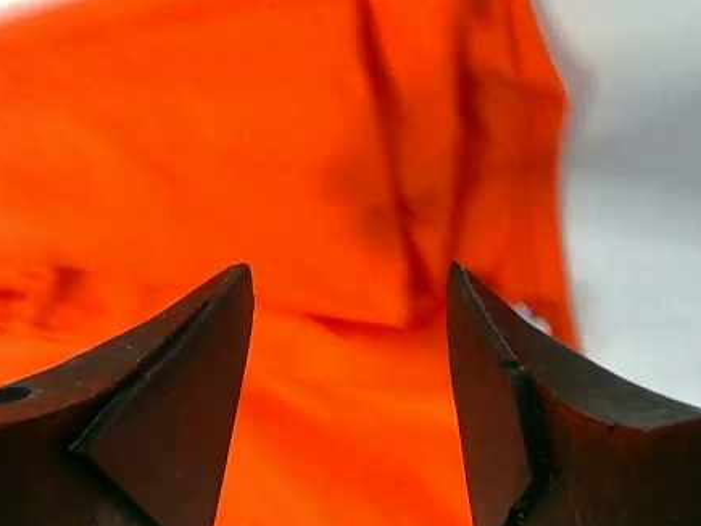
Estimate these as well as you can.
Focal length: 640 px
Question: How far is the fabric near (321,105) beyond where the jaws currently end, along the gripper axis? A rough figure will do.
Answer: The fingertips would draw even with the fabric near (321,105) after a forward move of 2 inches.

